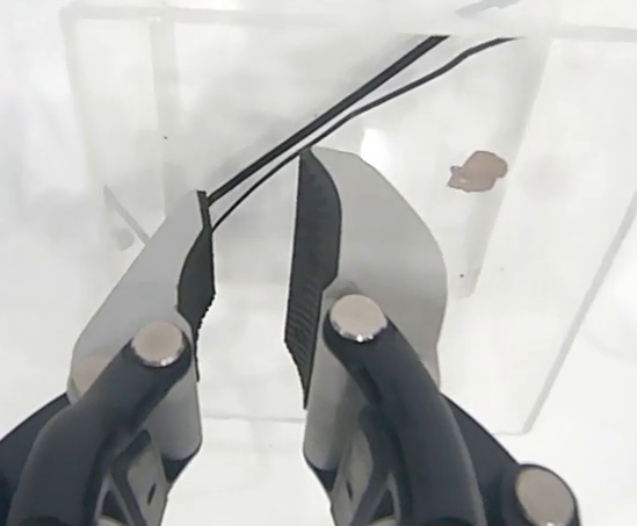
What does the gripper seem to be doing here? Reaching toward thin black strips
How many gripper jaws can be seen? There are two gripper jaws in view.
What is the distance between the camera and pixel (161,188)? 0.146 meters
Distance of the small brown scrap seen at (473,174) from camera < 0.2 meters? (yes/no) yes
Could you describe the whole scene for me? A gripper with pale grey, dark-edged jaws is open over a whitish, see-through surface that looks like a clear container. Thin black strips run diagonally from the left jaw toward the top of the view. A small brown piece lies off to the right.
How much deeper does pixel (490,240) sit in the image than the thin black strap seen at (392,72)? 0.038 meters
